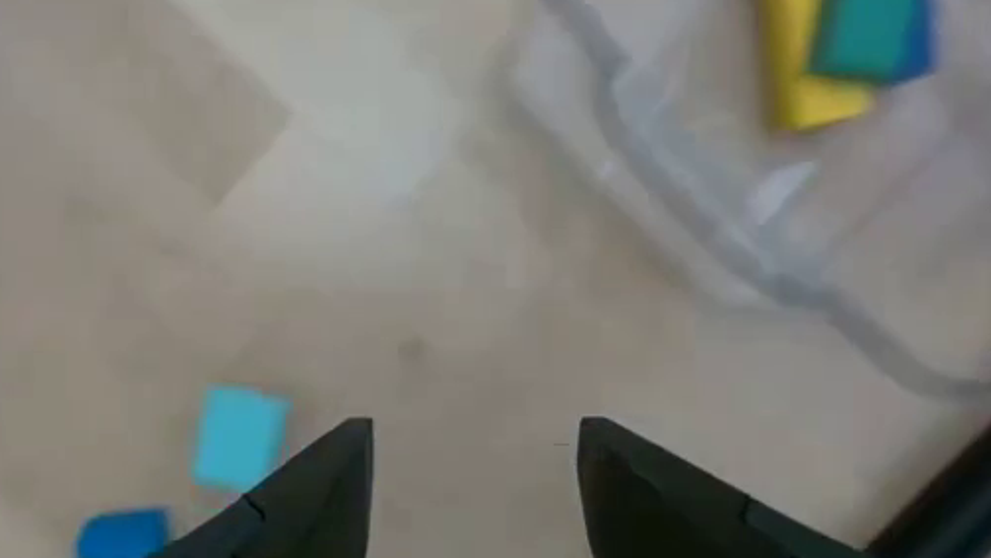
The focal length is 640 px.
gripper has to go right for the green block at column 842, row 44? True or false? true
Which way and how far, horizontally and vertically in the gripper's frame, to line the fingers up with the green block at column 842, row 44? You'd move 13.3 centimeters right and 7.2 centimeters up.
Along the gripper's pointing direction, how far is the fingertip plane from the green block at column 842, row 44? 14.0 centimeters or so.
